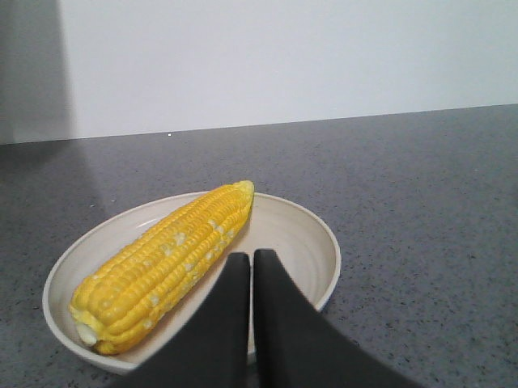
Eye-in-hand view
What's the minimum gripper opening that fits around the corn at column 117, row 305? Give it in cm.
5 centimetres
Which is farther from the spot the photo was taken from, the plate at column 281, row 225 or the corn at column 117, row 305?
the plate
